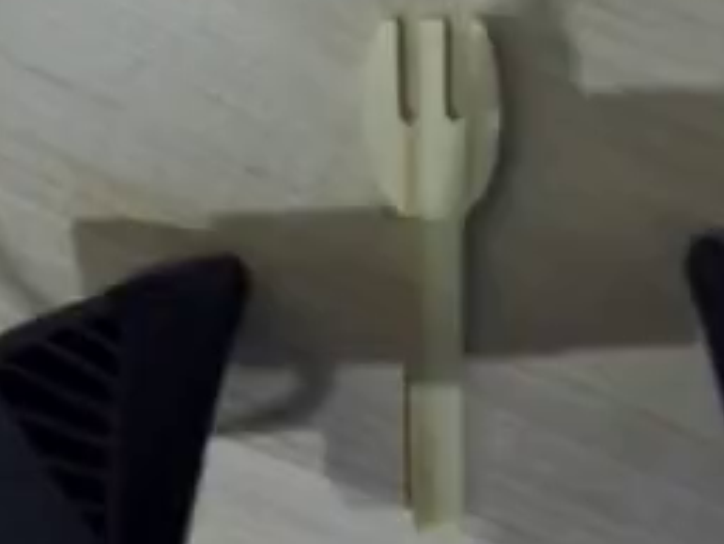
Does the surface at (x=440, y=133) lie beyond 84 mm of the camera? (yes/no) -> Yes.
Does the wooden fork at (x=435, y=224) lie beyond 100 mm of the camera? (yes/no) -> Yes.
Does the surface at (x=500, y=342) lie beyond 400 mm of the camera? (yes/no) -> No.
Does the surface at (x=660, y=139) lie beyond 300 mm of the camera? (yes/no) -> No.
Does the surface at (x=635, y=29) lie beyond 81 mm of the camera? (yes/no) -> Yes.
Does the surface at (x=69, y=224) lie beyond 100 mm of the camera? (yes/no) -> Yes.
From where this photo was taken, how far away is the surface at (x=364, y=511) in mm? A rough figure will do. Just the number. -> 233
